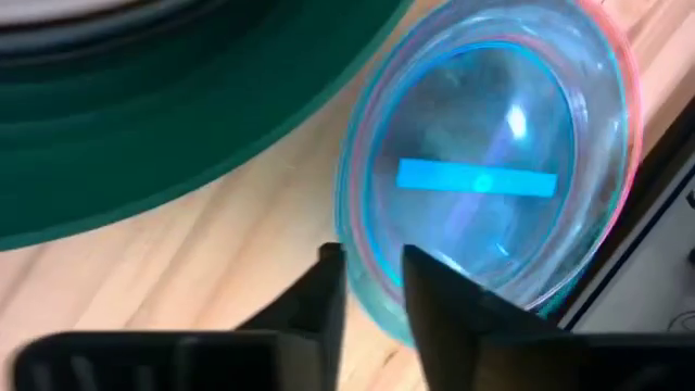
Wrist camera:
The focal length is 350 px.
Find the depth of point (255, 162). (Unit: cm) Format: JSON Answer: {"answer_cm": 14.2}
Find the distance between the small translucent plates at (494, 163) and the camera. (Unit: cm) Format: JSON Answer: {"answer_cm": 16.1}
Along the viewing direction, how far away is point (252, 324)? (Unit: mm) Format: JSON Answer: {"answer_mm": 60}
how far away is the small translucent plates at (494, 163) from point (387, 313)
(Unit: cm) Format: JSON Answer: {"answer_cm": 8.5}
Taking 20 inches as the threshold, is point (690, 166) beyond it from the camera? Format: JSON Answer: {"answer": false}
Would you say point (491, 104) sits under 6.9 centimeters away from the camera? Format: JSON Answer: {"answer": false}
